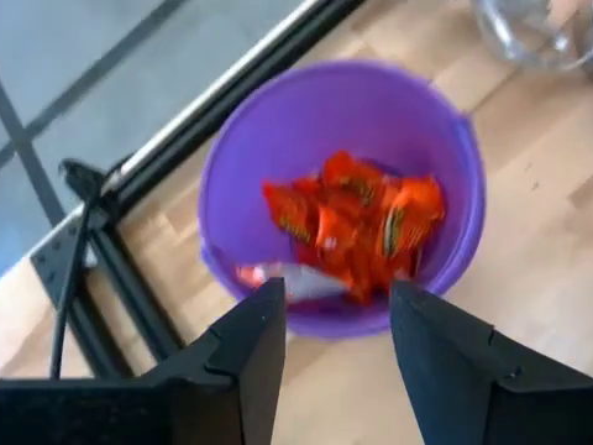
Position of the dark bar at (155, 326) w.r.t. the fingertips, camera axes x right, y down, z forward, in meters. (-0.130, 0.063, 0.216)
Give the purple cup's coordinates in the camera frame, in meters, with axes x right, y down, z forward. (0.031, -0.074, 0.246)
